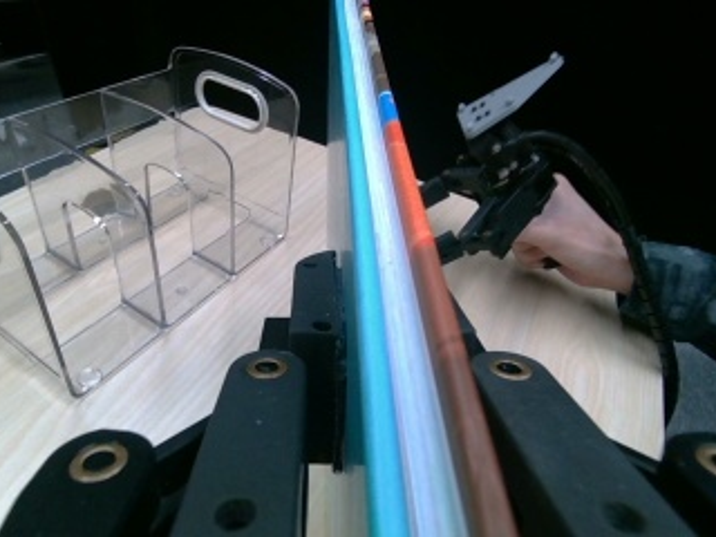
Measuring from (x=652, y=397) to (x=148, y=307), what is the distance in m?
0.40

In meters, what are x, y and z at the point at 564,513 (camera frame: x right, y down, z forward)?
(0.020, 0.024, 0.049)

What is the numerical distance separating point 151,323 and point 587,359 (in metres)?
0.35

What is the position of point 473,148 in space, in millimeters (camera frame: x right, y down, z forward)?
(92, -97, 402)

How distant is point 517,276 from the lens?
48.3 cm

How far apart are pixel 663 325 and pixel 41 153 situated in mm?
499

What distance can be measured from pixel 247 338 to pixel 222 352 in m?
0.02

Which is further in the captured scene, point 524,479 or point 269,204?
point 269,204

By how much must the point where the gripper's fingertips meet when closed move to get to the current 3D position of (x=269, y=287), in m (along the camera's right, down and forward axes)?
(-0.076, 0.009, 0.298)

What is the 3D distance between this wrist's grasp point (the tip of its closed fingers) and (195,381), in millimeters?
255

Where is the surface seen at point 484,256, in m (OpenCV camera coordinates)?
(0.125, -0.012, 0.499)

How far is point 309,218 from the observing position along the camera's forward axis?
0.50 metres

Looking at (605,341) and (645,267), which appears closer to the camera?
(645,267)

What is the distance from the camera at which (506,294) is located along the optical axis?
459mm

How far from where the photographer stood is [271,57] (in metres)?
1.08

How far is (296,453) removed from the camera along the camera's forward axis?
57 mm

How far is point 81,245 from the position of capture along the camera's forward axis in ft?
1.34

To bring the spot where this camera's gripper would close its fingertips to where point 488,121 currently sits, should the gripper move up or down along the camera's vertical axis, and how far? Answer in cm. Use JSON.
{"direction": "up", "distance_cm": 12.0}

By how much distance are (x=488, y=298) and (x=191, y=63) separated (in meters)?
0.34

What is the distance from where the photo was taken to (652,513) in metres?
0.05

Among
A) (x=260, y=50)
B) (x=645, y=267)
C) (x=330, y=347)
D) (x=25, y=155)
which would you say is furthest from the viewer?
(x=260, y=50)

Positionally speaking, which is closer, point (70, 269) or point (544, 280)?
point (70, 269)

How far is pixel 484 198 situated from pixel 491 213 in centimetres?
3.0

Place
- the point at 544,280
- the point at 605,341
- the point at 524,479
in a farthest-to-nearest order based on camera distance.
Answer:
the point at 544,280, the point at 605,341, the point at 524,479

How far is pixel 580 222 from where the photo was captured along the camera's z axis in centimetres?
42.8

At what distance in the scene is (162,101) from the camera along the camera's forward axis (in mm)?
427

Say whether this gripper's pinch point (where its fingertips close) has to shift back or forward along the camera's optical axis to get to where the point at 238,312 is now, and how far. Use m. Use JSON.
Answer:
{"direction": "forward", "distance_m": 0.272}
